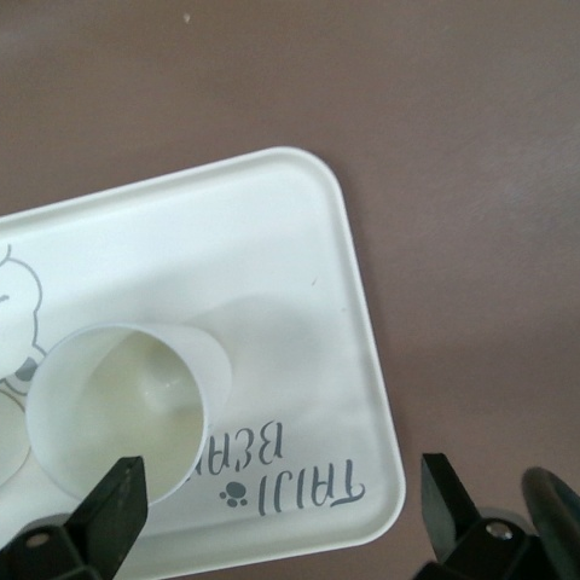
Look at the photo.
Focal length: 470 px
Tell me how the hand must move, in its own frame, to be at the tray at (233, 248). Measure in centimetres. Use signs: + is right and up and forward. [-3.3, 7.2, 11.0]
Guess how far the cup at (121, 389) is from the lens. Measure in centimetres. 24.8
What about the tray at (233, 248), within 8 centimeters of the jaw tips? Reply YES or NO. NO.
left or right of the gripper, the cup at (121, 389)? left
